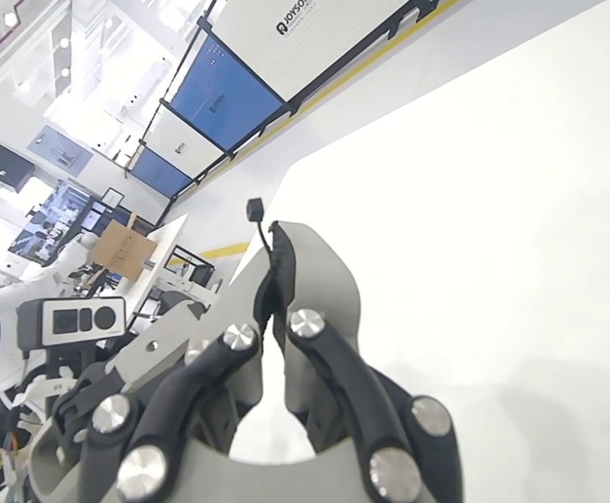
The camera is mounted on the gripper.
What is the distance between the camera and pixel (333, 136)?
Approximately 212.8 cm

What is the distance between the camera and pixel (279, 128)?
Approximately 304.0 cm

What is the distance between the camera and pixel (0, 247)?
Approximately 404.9 cm

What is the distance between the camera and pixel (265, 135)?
Approximately 331.1 cm

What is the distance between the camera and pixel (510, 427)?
Approximately 20.3 cm

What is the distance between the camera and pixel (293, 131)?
Approximately 272.2 cm

